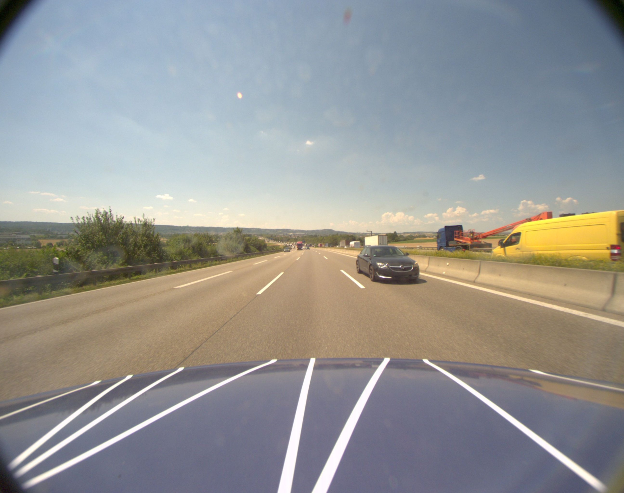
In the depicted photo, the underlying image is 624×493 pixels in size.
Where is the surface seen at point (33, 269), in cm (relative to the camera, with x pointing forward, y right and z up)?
(1052, -1345, -100)

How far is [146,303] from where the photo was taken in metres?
7.08

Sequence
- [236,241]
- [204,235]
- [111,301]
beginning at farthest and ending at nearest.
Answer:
[236,241]
[204,235]
[111,301]

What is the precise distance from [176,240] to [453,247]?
3532 centimetres

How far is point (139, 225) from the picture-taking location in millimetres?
19020

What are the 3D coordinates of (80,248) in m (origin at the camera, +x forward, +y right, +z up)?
(14.91, -15.85, 0.04)

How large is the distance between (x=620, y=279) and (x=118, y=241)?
77.6ft

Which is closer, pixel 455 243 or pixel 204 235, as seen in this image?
pixel 455 243

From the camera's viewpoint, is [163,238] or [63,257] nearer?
[63,257]

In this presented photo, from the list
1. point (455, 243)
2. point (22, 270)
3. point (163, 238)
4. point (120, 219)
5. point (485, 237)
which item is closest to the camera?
point (22, 270)

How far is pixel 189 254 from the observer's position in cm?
2360

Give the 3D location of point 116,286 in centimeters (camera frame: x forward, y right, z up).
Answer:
(1046, -941, -181)

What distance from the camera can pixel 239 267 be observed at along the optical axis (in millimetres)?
19401

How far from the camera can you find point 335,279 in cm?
1061

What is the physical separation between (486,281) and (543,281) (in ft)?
5.94

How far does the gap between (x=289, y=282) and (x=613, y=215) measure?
1235cm

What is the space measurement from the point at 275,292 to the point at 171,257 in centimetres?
1685

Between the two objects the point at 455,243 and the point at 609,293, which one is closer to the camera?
the point at 609,293

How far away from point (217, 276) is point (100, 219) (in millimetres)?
10155

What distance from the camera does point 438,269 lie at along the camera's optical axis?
10.6m

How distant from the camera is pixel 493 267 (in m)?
7.36

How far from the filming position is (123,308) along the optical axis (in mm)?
6487

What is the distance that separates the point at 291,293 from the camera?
7909 millimetres
